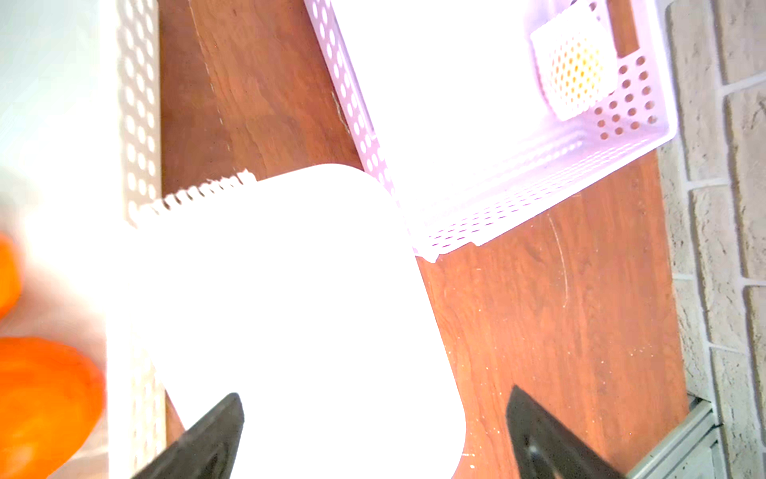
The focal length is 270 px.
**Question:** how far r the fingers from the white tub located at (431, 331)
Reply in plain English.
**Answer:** Straight-line range from the fingertips to the white tub located at (431, 331): 114 mm.

